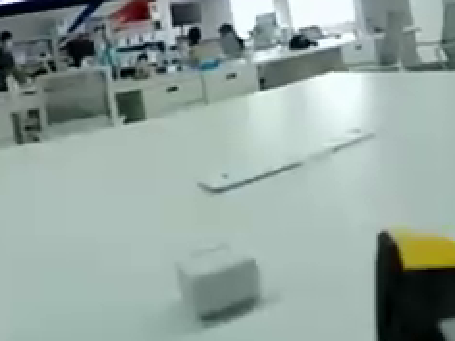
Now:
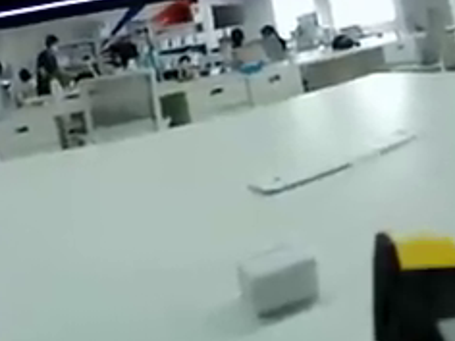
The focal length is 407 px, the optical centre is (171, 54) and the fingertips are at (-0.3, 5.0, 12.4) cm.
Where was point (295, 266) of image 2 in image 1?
[236, 266]
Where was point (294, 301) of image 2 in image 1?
[236, 302]
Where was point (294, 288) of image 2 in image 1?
[235, 289]
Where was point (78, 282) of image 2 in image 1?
[23, 279]
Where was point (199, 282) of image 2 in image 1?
[143, 282]
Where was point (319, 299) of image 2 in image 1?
[262, 300]
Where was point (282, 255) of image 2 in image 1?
[222, 255]
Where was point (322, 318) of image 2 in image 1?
[268, 320]
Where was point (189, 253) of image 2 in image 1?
[133, 251]
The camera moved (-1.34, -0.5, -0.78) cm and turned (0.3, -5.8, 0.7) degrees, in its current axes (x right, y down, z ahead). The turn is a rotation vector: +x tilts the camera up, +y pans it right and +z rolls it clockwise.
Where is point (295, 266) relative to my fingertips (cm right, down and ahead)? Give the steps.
In image 1: (236, 266)
Lens distortion: too large to triangulate
Estimated depth: about 22.9 cm
Right of the camera: about 8.1 cm
Down from the camera: about 13.8 cm
Offset = (right, down, depth) - fingertips = (8.1, 13.8, 22.9) - (-0.3, 5.0, 12.4) = (8.4, 8.8, 10.5) cm
Between the fingers? no
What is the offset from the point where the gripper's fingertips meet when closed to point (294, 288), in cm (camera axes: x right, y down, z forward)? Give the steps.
In image 1: (235, 289)
Lens distortion: too large to triangulate
Estimated depth: about 22.7 cm
Right of the camera: about 8.1 cm
Down from the camera: about 15.4 cm
Offset = (right, down, depth) - fingertips = (8.1, 15.4, 22.7) - (-0.3, 5.0, 12.4) = (8.4, 10.4, 10.3) cm
Between the fingers? no
